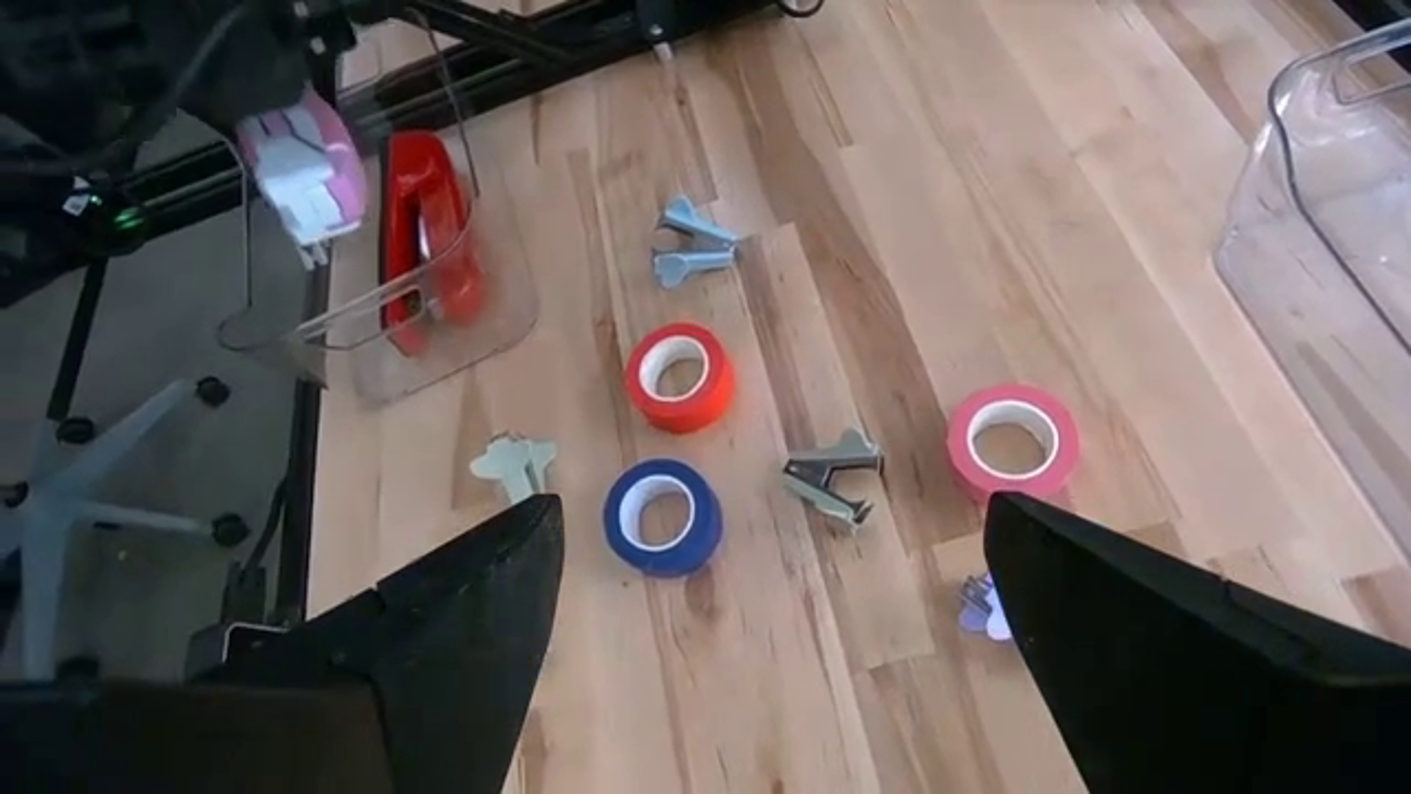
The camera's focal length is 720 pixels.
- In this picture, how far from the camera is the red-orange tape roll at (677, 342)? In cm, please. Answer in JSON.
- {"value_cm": 43.5}
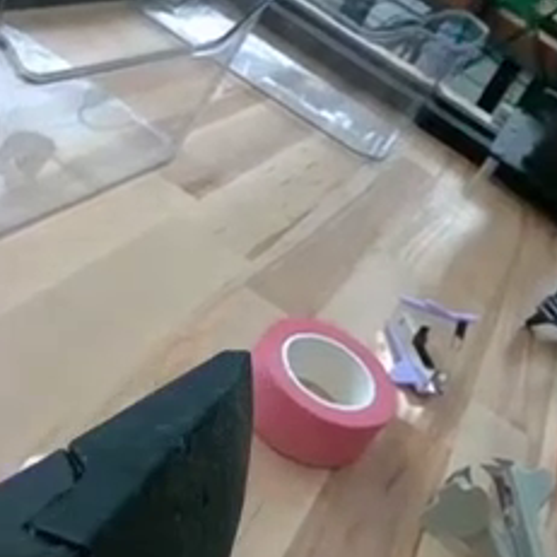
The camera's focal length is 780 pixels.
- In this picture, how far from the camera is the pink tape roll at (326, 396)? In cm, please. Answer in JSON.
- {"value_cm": 32.4}
